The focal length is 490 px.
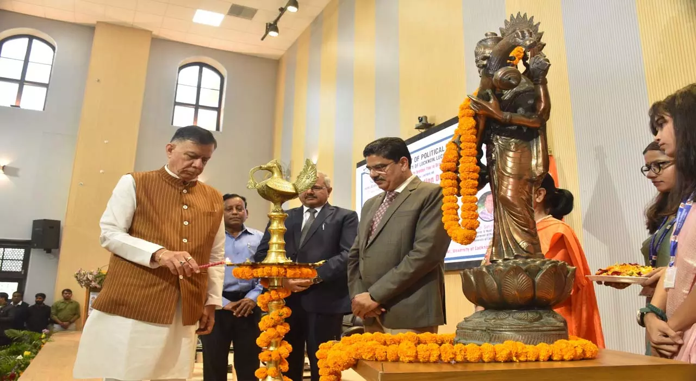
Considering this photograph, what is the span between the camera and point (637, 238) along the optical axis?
269 cm

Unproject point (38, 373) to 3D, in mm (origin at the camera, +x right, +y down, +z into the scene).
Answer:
(-2558, 1507, 4066)

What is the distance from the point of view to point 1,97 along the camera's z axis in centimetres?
877

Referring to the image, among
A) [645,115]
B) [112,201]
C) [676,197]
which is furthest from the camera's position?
[645,115]

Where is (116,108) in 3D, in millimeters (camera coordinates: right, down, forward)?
(-4126, -1466, 8758)

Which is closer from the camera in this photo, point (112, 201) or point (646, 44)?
point (112, 201)

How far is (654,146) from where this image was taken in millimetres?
2092

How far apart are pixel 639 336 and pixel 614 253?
1.51 ft

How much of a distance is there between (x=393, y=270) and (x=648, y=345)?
0.95 meters

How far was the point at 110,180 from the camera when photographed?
8.48 m

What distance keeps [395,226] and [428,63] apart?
3.11 m

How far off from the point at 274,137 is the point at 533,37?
8471 millimetres

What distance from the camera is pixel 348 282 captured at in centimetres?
241

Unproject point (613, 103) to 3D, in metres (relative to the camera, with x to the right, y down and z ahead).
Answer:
(1.57, -0.51, 2.91)

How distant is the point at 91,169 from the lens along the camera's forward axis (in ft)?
27.7

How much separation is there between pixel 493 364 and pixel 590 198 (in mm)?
2289

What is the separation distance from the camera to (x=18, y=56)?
8969mm

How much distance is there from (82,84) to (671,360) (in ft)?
32.5

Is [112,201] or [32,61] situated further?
[32,61]

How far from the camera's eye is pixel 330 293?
9.18 ft

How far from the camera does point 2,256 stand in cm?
835

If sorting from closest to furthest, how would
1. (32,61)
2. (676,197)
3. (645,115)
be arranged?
(676,197) → (645,115) → (32,61)

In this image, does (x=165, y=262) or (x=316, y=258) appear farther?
(x=316, y=258)
